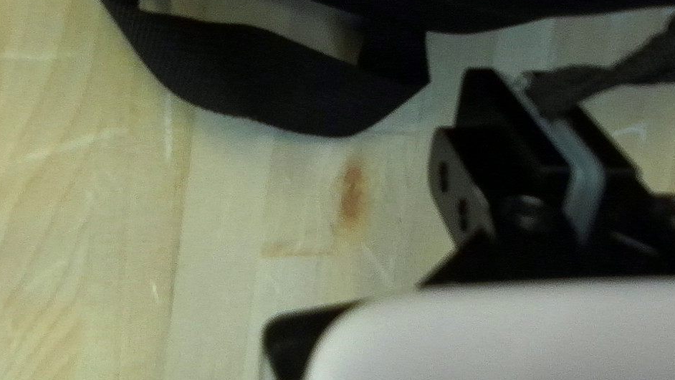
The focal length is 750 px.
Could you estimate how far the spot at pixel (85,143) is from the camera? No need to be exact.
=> roughly 8 in
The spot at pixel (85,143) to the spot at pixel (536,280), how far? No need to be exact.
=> roughly 5 in
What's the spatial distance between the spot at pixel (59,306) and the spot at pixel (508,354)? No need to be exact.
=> roughly 6 in
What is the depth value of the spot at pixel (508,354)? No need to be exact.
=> roughly 3 in
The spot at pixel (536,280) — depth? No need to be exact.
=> roughly 4 in
